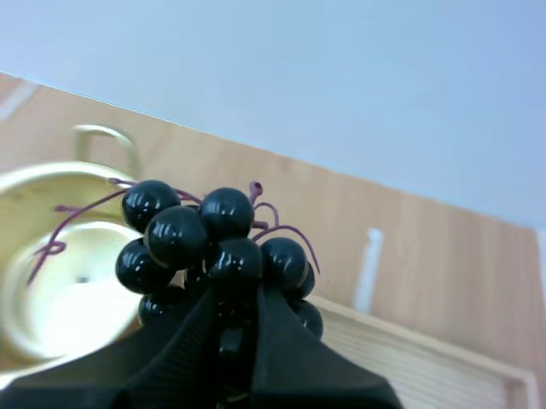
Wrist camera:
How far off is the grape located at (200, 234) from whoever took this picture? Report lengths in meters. Approx. 0.111 m
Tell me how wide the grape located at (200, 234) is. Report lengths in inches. Approx. 0.8 in
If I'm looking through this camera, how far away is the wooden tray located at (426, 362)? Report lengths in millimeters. Approx. 253 mm
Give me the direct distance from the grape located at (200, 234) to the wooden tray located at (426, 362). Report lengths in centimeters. Approx. 22.9 cm
